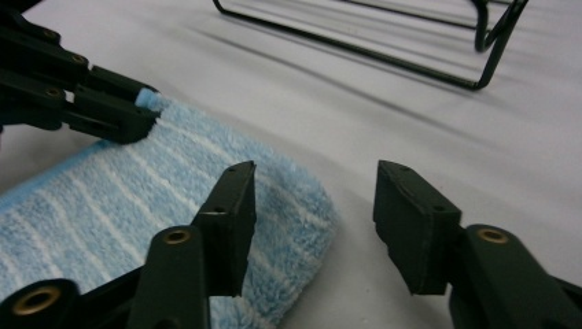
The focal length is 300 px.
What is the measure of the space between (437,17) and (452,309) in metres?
0.170

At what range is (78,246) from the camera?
4.60 inches

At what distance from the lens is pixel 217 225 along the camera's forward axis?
68 mm

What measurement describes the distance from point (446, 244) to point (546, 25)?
15.7 centimetres

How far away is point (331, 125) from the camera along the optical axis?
15.3 cm

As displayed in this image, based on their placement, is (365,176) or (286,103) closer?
(365,176)

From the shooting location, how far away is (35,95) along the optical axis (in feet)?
0.432

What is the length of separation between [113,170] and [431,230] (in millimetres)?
147

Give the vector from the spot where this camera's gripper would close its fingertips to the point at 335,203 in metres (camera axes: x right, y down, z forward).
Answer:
(0.011, 0.011, 0.018)

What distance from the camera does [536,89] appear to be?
0.444ft

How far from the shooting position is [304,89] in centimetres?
17.1

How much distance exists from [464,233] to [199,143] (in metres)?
0.117

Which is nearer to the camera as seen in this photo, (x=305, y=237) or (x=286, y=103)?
(x=305, y=237)

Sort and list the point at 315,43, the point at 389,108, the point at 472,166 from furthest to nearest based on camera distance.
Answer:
the point at 315,43 > the point at 389,108 > the point at 472,166

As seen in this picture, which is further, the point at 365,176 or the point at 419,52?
the point at 419,52

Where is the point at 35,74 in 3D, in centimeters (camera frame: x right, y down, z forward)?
(-13.2, -4.7, 15.4)

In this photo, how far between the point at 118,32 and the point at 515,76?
30.2 centimetres

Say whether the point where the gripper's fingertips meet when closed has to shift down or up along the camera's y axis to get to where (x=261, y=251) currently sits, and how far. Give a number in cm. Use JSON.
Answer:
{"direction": "down", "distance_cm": 2.2}

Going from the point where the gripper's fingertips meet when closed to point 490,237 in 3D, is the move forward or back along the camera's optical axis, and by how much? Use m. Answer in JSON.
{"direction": "back", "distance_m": 0.049}

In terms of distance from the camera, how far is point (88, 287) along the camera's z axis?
100 mm

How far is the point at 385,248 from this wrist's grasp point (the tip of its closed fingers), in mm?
38

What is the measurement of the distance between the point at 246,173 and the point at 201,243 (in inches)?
1.21

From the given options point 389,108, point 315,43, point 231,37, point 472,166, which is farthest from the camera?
point 231,37

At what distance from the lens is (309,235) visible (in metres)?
0.094

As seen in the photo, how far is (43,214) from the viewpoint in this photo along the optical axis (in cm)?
13.6

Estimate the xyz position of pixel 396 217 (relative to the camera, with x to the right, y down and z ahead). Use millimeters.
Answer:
(29, 15, 82)

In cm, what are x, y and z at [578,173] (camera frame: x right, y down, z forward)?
(10.9, 0.4, 11.3)
